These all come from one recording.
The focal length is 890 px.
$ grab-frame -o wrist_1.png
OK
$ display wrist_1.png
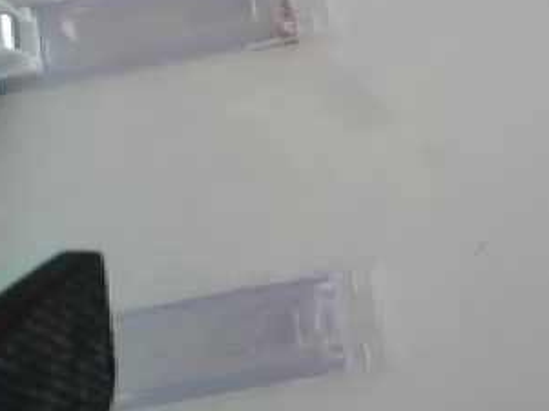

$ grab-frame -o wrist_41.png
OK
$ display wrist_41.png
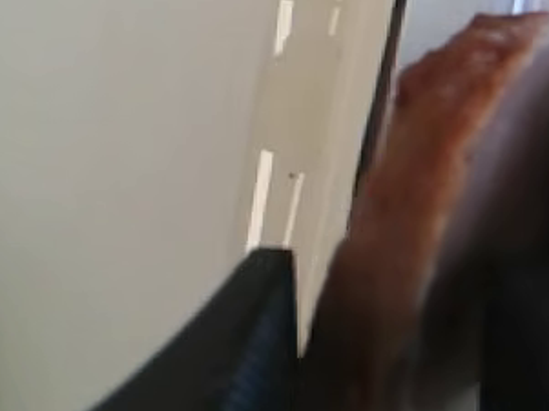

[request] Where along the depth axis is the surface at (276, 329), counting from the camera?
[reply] approx. 105 mm
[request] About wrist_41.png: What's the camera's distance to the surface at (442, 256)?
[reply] approx. 107 mm
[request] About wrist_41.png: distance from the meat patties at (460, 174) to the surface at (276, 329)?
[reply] approx. 28 mm
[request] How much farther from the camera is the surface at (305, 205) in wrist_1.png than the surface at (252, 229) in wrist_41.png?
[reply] 134 mm
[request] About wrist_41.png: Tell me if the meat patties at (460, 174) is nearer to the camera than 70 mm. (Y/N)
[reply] N
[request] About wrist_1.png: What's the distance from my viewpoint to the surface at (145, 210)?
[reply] approx. 346 mm
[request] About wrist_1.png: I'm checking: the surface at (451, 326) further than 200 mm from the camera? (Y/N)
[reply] Y
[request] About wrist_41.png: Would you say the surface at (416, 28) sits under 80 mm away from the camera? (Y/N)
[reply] N
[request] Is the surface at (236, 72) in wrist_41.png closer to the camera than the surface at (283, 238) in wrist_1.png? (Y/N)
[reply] Y
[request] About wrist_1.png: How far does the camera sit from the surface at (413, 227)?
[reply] approx. 323 mm
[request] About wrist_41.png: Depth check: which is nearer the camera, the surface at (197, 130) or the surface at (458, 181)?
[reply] the surface at (458, 181)
